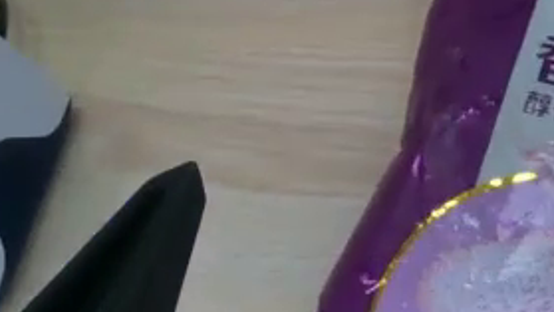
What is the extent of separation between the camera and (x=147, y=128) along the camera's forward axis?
0.311 metres

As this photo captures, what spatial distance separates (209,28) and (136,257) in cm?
24.4

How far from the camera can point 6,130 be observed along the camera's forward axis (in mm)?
299

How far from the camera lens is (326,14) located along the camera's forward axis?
0.307 m

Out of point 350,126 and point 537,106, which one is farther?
point 350,126

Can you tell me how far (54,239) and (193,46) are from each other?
0.108 m

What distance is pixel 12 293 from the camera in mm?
290

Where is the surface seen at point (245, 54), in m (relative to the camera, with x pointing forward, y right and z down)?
(0.313, -0.013, -0.047)

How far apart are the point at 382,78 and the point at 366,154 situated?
37 millimetres

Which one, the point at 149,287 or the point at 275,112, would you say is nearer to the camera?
the point at 149,287

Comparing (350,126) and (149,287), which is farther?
(350,126)

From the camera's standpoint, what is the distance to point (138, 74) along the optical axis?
0.332 meters

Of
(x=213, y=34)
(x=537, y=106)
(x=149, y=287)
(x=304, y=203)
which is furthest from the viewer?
(x=213, y=34)

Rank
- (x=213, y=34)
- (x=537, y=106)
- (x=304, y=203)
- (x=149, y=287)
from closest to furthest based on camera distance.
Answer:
(x=149, y=287)
(x=537, y=106)
(x=304, y=203)
(x=213, y=34)

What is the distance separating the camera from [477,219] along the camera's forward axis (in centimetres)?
15.6

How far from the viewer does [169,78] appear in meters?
0.323

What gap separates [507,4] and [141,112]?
7.29 inches

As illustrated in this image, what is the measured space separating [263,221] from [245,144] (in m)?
0.040

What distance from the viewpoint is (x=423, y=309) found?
153 mm

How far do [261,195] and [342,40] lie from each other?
0.081 m

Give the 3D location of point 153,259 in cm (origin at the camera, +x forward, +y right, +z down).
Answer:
(10.1, -1.8, 1.6)

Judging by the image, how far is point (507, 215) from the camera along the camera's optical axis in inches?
6.08

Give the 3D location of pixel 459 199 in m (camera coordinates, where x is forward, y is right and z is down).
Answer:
(0.160, 0.047, 0.011)
